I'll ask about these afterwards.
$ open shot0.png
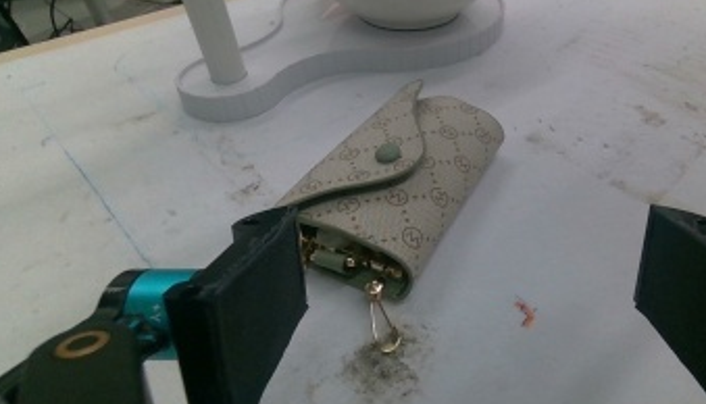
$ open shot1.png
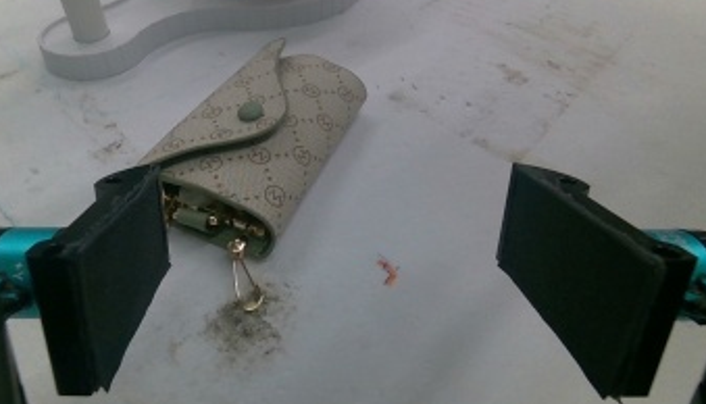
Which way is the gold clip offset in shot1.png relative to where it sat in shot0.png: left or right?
left

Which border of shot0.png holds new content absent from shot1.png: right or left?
left

